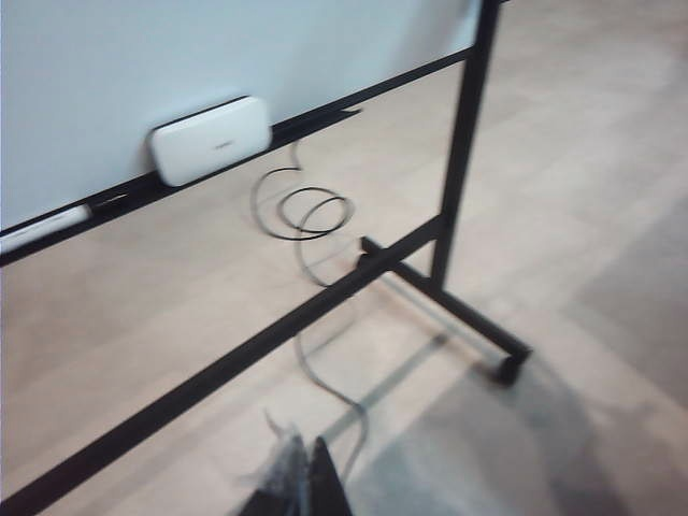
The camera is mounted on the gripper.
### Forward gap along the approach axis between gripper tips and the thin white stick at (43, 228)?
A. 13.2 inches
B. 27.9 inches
A. 13.2 inches

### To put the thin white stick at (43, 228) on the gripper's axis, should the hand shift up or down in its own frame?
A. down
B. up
A. down

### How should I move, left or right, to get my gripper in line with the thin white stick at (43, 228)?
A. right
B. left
B. left

